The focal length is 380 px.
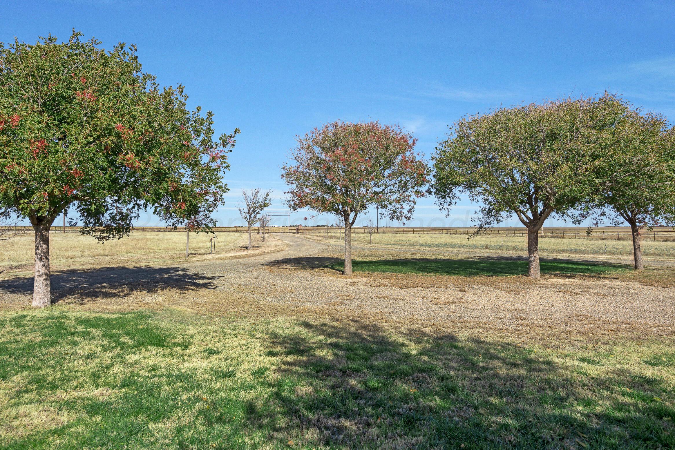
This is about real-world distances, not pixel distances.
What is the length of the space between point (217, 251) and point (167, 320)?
1190 inches

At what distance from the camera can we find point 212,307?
12.8 metres

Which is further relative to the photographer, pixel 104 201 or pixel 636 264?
pixel 636 264

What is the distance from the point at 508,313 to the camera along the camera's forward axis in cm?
1207

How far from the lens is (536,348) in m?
8.05

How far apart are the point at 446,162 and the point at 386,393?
58.6ft

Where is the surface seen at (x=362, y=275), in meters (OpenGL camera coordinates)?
(1.44, -2.95, -22.07)

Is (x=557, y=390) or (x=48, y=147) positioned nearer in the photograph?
(x=557, y=390)

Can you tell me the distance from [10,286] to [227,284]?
9.38m

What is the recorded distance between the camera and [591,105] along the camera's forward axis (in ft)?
63.5

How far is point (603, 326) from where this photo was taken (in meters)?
10.3

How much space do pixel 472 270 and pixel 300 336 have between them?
18.8 meters

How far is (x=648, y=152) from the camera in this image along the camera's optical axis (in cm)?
1761

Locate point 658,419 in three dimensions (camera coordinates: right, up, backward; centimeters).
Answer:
(390, -238, -467)

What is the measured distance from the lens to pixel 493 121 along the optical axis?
20.2 meters

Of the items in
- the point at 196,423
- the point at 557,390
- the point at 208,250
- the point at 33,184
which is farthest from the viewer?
the point at 208,250

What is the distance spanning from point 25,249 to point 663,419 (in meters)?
47.4

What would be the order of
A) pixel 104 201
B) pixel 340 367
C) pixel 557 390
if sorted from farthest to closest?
pixel 104 201
pixel 340 367
pixel 557 390

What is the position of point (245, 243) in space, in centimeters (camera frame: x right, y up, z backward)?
(-1369, -275, -5653)

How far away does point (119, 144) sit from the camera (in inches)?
432

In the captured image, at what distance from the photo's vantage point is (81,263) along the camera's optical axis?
2681 cm

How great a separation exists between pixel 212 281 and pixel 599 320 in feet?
52.1
